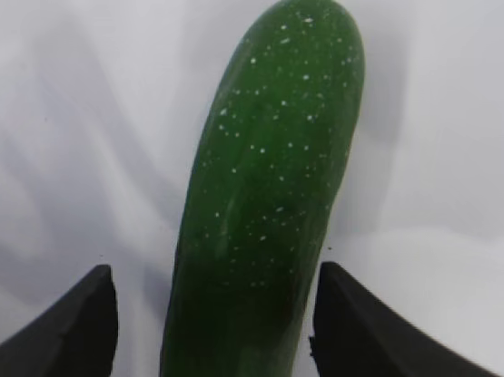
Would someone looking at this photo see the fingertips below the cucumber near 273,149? Yes
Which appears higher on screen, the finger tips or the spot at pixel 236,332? The finger tips
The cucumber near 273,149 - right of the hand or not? Yes
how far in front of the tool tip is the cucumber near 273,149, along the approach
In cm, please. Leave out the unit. 1.7
